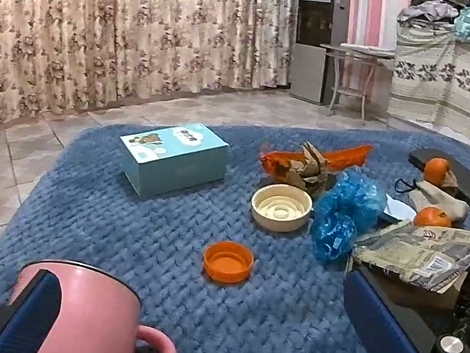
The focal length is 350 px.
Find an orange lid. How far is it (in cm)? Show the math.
Pixel: (229, 262)
Edges: (202, 263), (253, 263)
Size in pixels = 253 − 202 = 51 px
True size ≈ 4.3 cm
Distance from the camera = focal length × true size ÷ size in pixels = 350 × 4.3 ÷ 51 = 29.5 cm
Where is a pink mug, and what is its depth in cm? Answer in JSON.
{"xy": [83, 335], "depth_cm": 14.4}
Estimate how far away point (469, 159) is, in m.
0.49
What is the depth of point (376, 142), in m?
0.52
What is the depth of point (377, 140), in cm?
53.3
